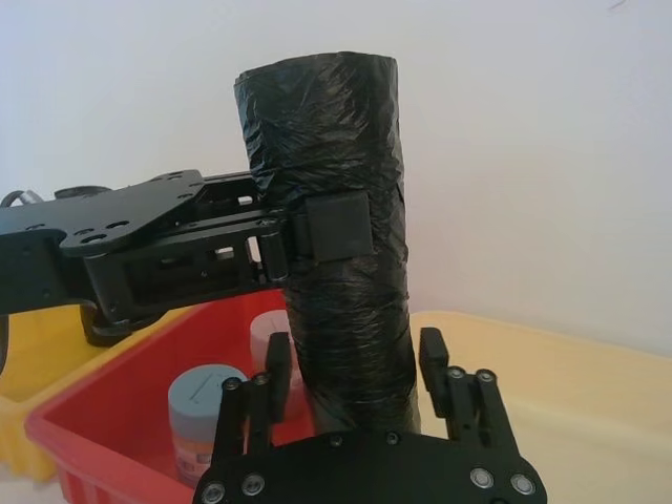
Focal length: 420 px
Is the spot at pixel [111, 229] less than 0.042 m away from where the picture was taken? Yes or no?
No.
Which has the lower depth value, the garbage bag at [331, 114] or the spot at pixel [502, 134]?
The garbage bag at [331, 114].
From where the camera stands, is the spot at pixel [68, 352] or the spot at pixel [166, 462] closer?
The spot at pixel [166, 462].
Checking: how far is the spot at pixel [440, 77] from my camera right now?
Approx. 0.340 m.
